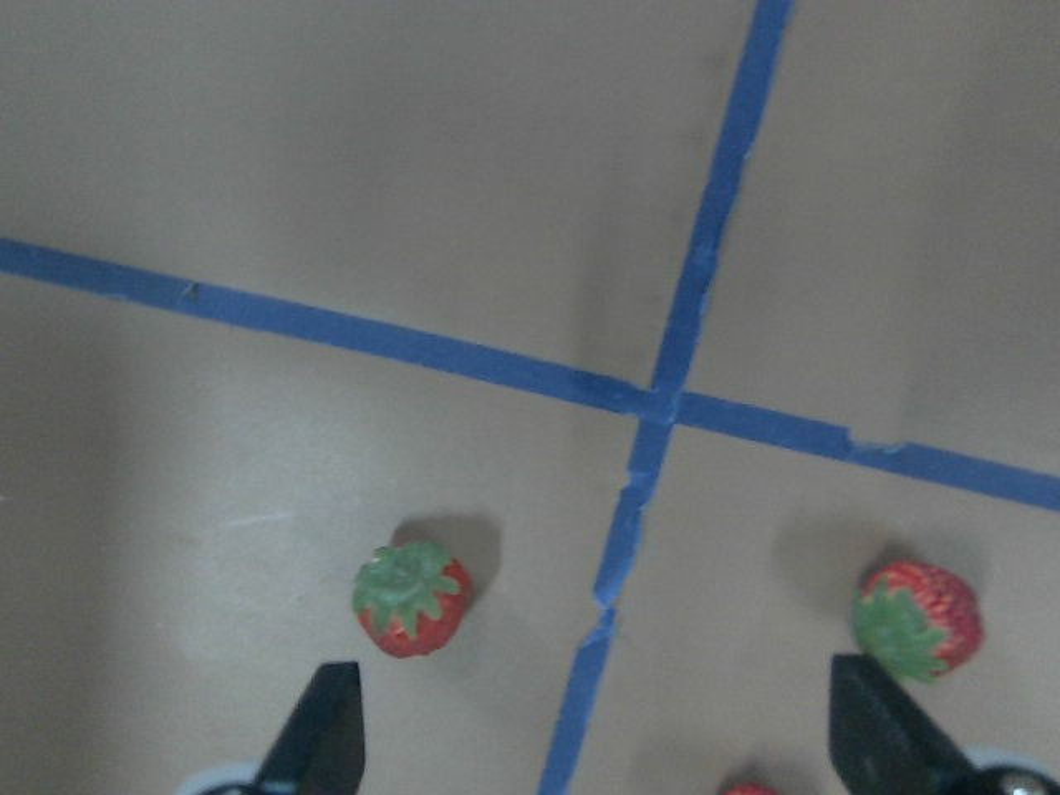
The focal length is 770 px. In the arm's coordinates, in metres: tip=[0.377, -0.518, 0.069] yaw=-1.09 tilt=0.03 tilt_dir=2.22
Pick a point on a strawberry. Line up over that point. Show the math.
Strawberry: pixel (918, 621)
Going straight down, the gripper lands at: (581, 569)
Gap right in the picture: about 0.086 m
Gap up in the picture: about -0.006 m
Picture right, in the arm's axes = (cos(yaw), sin(yaw)) = (cos(-1.09), sin(-1.09)) = (0.462, -0.887)
Picture up, in the arm's axes = (-sin(yaw), cos(yaw)) = (0.887, 0.462)
Move = gap right * picture right + gap up * picture up = 0.086 * (0.462, -0.887) + (-0.006) * (0.887, 0.462) = (0.034, -0.079) m
Target = tip + move = (0.377, -0.518) + (0.034, -0.079) = (0.411, -0.597) m
Distance to move = sqrt(0.034^2 + (-0.079)^2) = 0.086 m
Lined up before the move (within 0.02 m)? 0.086 >= 0.02, so no
